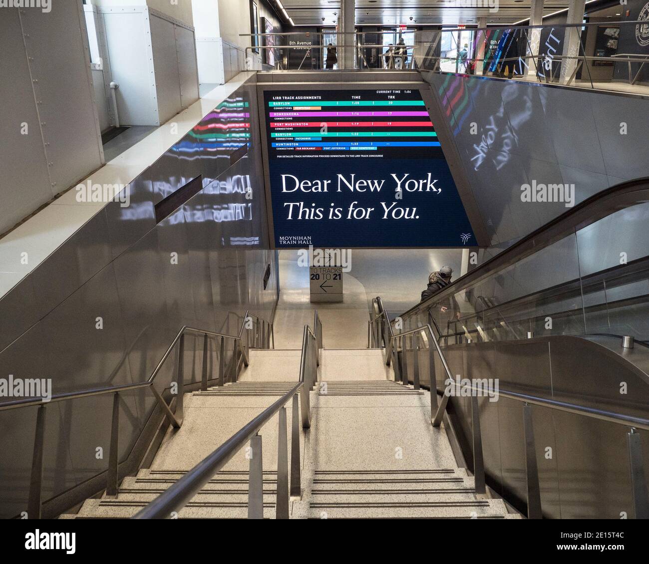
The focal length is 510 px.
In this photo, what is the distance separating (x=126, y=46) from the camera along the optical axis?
544cm

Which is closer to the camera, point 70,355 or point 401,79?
point 70,355

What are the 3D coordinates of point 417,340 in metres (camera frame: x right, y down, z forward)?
(0.88, 0.55, 4.85)

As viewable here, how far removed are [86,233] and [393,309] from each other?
36.1ft

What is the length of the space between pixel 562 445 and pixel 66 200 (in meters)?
3.24

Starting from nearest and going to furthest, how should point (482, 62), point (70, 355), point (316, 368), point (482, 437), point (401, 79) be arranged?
1. point (70, 355)
2. point (482, 437)
3. point (316, 368)
4. point (482, 62)
5. point (401, 79)

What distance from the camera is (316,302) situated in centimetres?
1445

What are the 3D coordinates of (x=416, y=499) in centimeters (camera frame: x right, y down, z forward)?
(46, 109, 256)

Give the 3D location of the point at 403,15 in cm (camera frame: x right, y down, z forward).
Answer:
(391, -1326, 2553)

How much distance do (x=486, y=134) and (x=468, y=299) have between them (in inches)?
180

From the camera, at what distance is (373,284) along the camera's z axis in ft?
51.8

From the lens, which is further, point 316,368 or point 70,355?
point 316,368

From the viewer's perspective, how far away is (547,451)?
8.03 ft

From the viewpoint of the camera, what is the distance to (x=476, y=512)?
2.37 m

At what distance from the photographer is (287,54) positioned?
1092cm

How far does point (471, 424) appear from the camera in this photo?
11.4 ft

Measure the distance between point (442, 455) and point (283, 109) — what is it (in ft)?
26.2

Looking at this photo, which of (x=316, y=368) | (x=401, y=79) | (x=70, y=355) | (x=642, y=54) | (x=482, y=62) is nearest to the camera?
(x=70, y=355)

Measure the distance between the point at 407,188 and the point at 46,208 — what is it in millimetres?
6668

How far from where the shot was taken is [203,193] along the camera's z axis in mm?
6031

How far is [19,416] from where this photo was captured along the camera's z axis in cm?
238

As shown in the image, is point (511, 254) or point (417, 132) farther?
point (417, 132)

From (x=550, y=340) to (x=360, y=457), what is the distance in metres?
1.39
